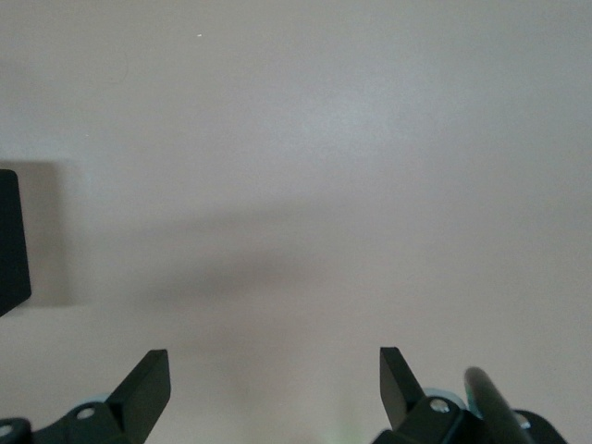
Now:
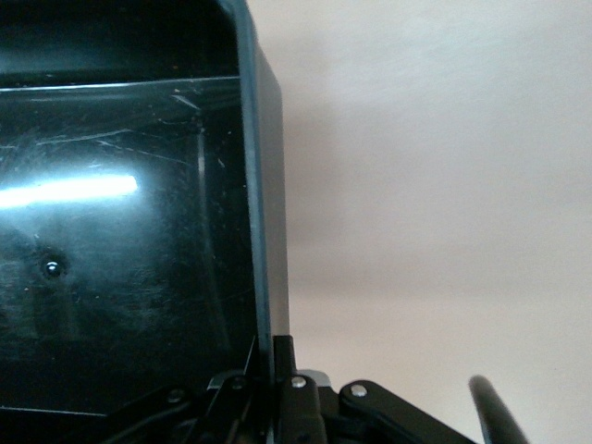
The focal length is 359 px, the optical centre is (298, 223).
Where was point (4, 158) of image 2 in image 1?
out of view
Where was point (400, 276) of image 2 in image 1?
[234, 243]
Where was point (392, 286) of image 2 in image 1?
[230, 251]
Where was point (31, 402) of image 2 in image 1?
out of view
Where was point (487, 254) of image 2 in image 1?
[287, 226]
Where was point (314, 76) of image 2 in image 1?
[171, 115]
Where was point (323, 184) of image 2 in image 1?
[180, 182]
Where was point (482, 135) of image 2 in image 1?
[272, 150]
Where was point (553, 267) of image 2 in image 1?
[328, 233]
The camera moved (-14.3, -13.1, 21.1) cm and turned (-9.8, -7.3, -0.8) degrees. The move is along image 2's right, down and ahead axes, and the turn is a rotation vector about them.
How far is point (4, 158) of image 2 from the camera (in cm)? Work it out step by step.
Match in image 1: out of view, so can't triangulate
Estimated depth ≈ 21.9 cm
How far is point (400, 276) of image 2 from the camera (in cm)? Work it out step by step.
Match in image 1: (234, 243)
Lens distortion: small
With the camera's turn undone = (234, 243) rotated by (9.8, 7.3, 0.8) degrees = (280, 181)
Parallax in x = 280 - 400 = -120 px
Pixels from centre = 280 - 298 = -18 px
Depth = (focal length · move right - pixels from centre · move ahead) / parallax = (359 · (-14.3) - (-18) · 21.1) / (-120) = (-5133.7 - (-379.8)) / (-120) = -4753.9 / (-120) = 39.6 cm
